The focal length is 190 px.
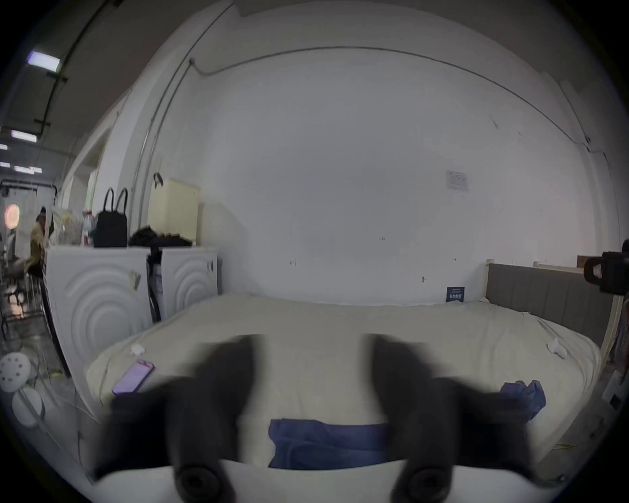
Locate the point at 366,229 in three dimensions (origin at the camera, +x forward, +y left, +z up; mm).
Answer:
(1332, -377, 162)

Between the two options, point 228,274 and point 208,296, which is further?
point 228,274

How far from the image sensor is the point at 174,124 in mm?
1480

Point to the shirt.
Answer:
(325, 444)

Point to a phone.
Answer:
(133, 375)

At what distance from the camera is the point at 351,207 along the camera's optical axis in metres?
1.35

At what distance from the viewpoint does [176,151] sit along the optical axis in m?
1.60

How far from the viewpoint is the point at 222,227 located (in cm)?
151.1

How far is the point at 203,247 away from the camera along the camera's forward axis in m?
1.22

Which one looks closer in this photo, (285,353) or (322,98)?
(285,353)

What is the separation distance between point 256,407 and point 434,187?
1659mm

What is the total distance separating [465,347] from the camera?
531 mm

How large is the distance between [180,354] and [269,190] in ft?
4.19

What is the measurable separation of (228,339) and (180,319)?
1.030ft

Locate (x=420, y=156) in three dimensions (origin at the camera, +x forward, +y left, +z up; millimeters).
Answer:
(1261, -854, 766)

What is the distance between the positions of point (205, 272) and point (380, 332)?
118.7 cm

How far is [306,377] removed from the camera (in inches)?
18.52

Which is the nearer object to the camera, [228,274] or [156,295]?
[156,295]

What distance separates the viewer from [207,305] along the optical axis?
95.6 centimetres
